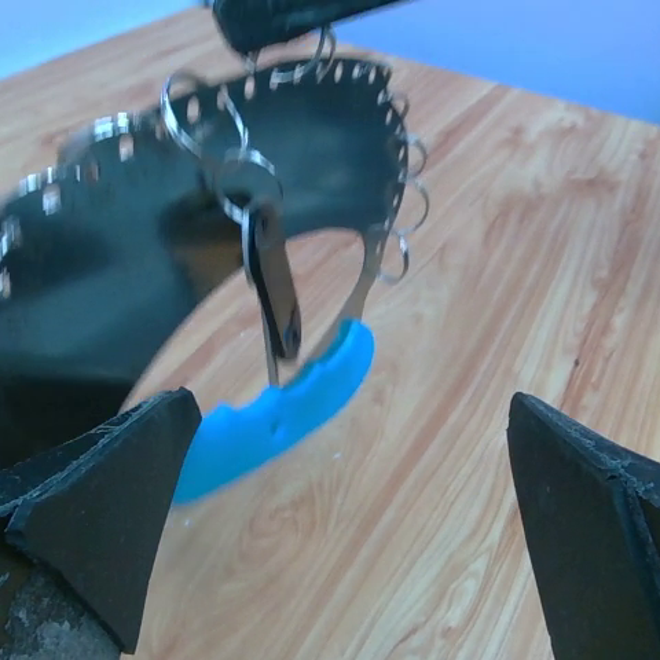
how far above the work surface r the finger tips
The drop is 14.9 cm.
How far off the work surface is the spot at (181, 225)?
Its height is 18.7 cm.
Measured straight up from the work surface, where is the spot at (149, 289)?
It's 17.7 cm up.
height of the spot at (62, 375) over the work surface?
It's 17.0 cm up.
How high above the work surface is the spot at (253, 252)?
It's 17.7 cm up.
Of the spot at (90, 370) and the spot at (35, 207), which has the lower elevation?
The spot at (90, 370) is lower.
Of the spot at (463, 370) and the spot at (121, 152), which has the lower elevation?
The spot at (463, 370) is lower.
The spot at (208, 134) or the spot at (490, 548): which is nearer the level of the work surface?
The spot at (490, 548) is lower.
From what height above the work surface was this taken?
It's 26.7 cm up.
